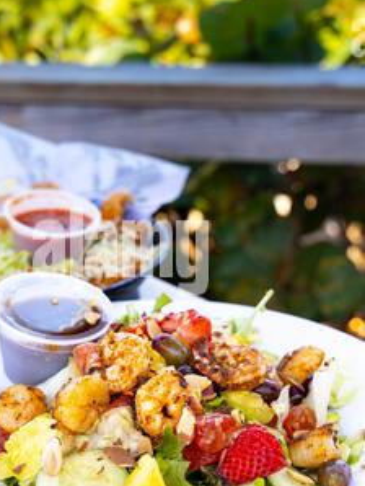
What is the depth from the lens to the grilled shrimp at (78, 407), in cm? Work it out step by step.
Edge pixels: (81, 376), (81, 434)
True size across the line of sight: about 2.6 cm
Apparent size = 434 - 376 = 58 px
Focal length: about 1160 px
Depth = focal length * true size / apparent size = 1160 * 2.6 / 58 = 52.0 cm
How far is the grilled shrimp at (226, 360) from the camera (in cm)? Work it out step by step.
Edge pixels: (193, 358), (267, 372)
True size across the line of sight: about 3.6 cm
Apparent size = sqrt((267 - 193)^2 + (372 - 358)^2) = 75 px
Depth = focal length * true size / apparent size = 1160 * 3.6 / 75 = 55.7 cm
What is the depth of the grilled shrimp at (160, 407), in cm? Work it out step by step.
Edge pixels: (160, 369), (160, 437)
True size across the line of sight: about 3.0 cm
Apparent size = 437 - 369 = 68 px
Depth = focal length * true size / apparent size = 1160 * 3.0 / 68 = 51.2 cm
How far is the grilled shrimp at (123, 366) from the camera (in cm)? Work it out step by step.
Edge pixels: (126, 333), (126, 394)
True size across the line of sight: about 2.8 cm
Apparent size = 394 - 333 = 61 px
Depth = focal length * true size / apparent size = 1160 * 2.8 / 61 = 53.2 cm
